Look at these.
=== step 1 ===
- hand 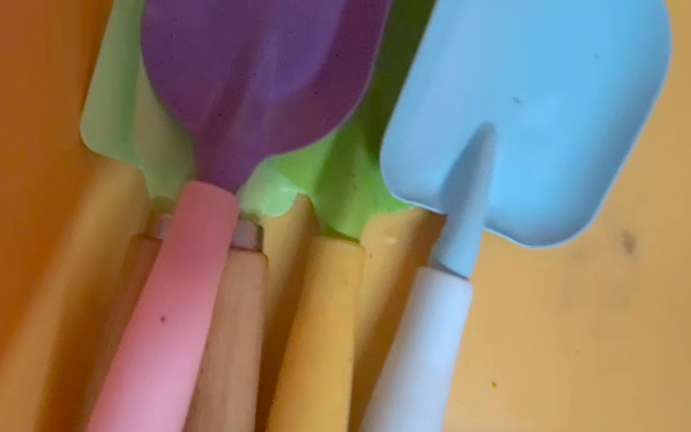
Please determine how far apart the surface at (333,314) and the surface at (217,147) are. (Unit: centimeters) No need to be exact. Around 6 centimeters, point to point.
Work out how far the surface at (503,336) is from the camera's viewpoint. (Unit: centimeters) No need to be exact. Maybe 19 centimeters.
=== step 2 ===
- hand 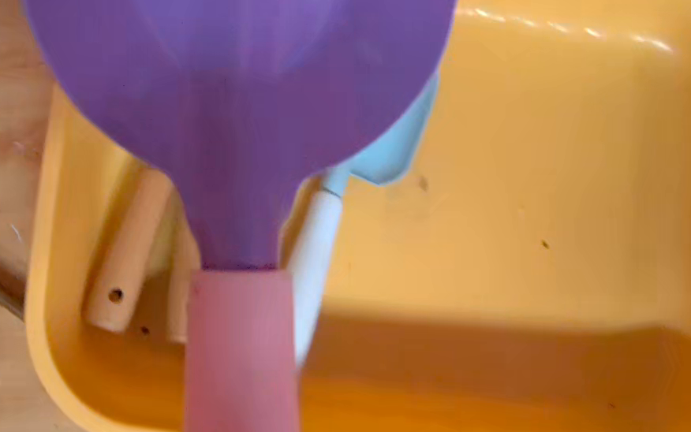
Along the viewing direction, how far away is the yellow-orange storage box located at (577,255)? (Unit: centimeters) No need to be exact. Around 33 centimeters.
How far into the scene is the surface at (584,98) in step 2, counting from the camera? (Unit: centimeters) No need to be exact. Around 34 centimeters.
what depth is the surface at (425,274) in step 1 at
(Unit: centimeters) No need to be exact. I'd estimate 17 centimeters.
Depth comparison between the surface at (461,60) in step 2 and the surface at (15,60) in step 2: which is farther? Farther: the surface at (461,60) in step 2
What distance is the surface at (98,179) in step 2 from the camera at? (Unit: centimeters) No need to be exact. About 24 centimeters.
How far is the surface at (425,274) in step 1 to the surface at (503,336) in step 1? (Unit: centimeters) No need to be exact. Around 4 centimeters.
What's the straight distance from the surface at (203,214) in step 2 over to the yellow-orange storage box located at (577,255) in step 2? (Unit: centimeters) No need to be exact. roughly 29 centimeters
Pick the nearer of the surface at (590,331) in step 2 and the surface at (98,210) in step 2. The surface at (98,210) in step 2 is nearer the lens.
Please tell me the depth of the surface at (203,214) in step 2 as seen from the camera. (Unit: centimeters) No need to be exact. 9 centimeters or so.
